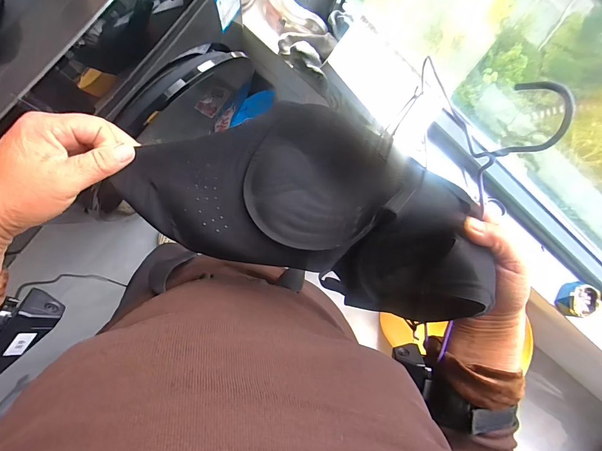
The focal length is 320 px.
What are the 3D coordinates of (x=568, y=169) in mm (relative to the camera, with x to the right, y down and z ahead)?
(928, -194, 1109)

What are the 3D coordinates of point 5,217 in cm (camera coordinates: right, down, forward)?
(-19.8, -0.5, 21.4)

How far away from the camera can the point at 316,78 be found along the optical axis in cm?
81.1

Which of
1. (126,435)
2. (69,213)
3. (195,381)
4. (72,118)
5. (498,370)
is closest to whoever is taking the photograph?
(126,435)

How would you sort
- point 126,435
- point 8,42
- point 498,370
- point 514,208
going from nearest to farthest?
point 126,435
point 498,370
point 8,42
point 514,208

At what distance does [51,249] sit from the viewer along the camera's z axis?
1191 millimetres

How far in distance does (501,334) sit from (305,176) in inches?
9.07

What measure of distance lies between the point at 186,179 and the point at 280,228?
0.303 feet

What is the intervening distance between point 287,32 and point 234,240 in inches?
27.20

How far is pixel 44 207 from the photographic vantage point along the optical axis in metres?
0.223

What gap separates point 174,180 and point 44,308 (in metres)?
0.146

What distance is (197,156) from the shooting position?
10.98 inches

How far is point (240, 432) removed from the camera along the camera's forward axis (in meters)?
0.162

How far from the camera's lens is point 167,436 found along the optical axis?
15.4 cm

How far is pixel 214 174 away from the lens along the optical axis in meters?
0.280

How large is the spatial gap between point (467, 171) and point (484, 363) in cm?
68.9

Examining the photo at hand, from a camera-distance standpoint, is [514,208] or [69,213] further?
[514,208]

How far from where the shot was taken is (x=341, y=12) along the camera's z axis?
2.468 ft

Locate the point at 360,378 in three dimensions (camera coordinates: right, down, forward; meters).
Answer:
(0.041, 0.105, 0.218)

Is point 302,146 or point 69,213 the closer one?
point 302,146

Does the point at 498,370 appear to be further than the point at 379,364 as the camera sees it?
Yes

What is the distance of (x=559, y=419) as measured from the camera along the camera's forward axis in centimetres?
181.4

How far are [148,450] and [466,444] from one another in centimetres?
28.8
